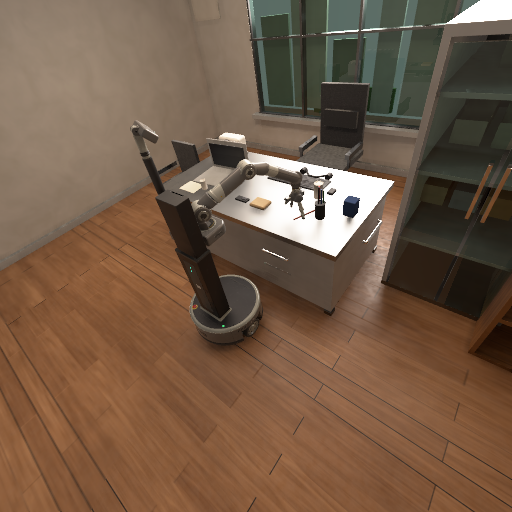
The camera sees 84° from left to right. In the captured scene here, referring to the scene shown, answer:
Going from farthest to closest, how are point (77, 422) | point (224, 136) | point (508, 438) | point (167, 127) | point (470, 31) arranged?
point (167, 127), point (224, 136), point (77, 422), point (508, 438), point (470, 31)

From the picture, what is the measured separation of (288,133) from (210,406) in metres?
4.04

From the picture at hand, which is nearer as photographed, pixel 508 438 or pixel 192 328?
pixel 508 438

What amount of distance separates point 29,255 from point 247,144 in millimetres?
3789

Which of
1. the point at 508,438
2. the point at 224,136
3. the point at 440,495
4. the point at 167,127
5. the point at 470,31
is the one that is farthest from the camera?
the point at 167,127

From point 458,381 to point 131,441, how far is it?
2255mm

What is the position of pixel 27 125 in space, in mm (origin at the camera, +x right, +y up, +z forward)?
(-2678, 1529, 3290)

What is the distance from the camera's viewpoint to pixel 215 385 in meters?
2.11

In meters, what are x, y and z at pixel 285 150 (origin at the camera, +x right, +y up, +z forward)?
(0.496, 1.773, 4.717)

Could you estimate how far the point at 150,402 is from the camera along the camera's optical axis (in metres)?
2.09

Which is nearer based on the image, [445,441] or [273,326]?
[445,441]

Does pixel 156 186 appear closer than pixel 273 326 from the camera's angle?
Yes

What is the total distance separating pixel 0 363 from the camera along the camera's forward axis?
2528mm

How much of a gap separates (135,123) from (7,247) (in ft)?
10.83

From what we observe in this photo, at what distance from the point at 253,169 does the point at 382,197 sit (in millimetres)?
1157

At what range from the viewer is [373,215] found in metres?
2.34

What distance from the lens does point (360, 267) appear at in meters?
2.64

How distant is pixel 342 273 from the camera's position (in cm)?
222.5

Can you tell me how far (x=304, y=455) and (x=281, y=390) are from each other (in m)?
0.41

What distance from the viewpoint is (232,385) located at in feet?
6.86

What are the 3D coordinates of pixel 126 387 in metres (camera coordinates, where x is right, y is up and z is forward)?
(-1.014, -1.029, 2.197)

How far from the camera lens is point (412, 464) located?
1619mm

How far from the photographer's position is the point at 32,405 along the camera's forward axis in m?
2.20
